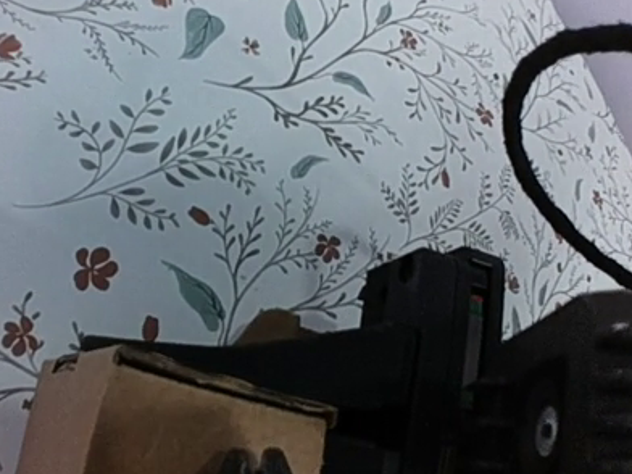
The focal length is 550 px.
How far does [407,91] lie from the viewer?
31.3 cm

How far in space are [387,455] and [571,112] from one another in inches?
17.05

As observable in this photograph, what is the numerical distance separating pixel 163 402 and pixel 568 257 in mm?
357

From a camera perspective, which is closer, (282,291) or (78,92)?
(78,92)

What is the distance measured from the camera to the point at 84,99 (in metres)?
0.194

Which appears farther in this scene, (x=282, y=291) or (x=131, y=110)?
(x=282, y=291)

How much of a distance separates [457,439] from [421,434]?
11 millimetres

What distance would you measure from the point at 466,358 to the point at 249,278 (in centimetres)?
10.8

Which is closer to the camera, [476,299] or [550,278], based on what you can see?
[476,299]

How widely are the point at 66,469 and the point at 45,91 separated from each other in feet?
0.492

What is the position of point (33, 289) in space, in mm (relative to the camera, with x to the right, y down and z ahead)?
(-94, 19, 166)

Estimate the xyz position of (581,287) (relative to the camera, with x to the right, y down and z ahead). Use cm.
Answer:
(19.9, 4.1, 38.2)

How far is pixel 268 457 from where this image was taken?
0.090 meters

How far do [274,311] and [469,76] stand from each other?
0.774 ft

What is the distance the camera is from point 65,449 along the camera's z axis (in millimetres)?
92

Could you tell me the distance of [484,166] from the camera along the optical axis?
1.116ft

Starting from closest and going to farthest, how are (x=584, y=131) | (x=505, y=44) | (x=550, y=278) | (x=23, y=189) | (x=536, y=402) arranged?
(x=536, y=402), (x=23, y=189), (x=550, y=278), (x=505, y=44), (x=584, y=131)

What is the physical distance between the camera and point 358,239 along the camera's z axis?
0.258m

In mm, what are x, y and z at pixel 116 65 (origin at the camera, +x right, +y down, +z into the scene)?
(-81, -70, 206)

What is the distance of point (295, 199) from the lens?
242 millimetres

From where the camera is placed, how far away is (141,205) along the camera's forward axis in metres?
0.198

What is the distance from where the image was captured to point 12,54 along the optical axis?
17.9cm

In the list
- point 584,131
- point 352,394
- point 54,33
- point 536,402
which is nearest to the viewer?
point 536,402
